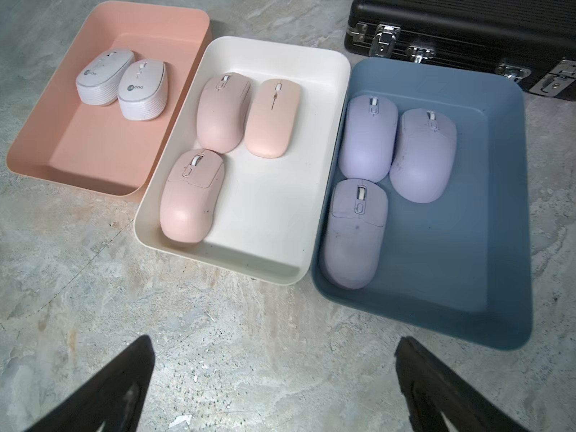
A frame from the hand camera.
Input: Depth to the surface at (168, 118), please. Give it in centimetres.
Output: 33.0 centimetres.
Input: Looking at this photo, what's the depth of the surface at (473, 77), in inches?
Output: 11.7 inches.
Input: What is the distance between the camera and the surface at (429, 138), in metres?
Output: 0.273 metres.
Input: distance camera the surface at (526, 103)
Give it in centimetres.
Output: 33.3 centimetres.
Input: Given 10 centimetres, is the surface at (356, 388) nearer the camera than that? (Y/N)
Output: N.
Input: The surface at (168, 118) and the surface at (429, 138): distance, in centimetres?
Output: 32.9 centimetres.
